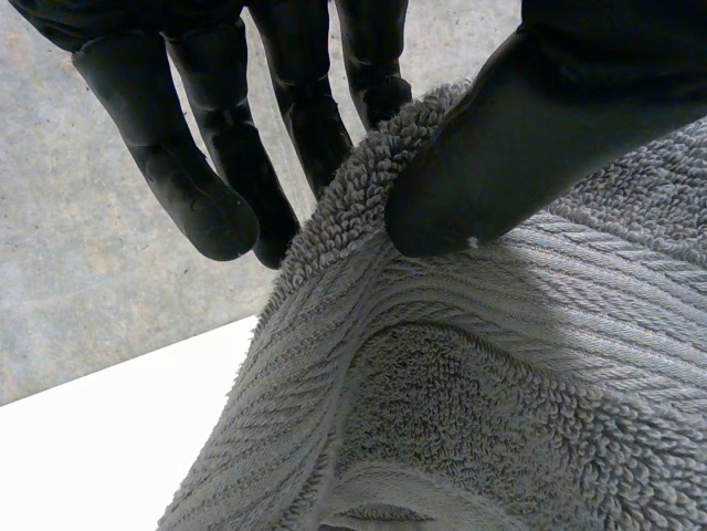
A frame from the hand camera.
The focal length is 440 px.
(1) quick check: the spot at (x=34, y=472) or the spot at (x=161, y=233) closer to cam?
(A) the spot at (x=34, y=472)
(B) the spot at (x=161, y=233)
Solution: (A)
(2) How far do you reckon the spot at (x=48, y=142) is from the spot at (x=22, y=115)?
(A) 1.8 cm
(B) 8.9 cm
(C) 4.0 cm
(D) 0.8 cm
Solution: (C)
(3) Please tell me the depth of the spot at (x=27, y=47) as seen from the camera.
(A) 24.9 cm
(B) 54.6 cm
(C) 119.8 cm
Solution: (B)
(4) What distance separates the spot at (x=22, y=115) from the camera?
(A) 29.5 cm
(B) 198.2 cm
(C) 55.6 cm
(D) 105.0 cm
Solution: (C)
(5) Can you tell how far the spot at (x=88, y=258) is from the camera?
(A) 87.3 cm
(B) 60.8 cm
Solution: (B)
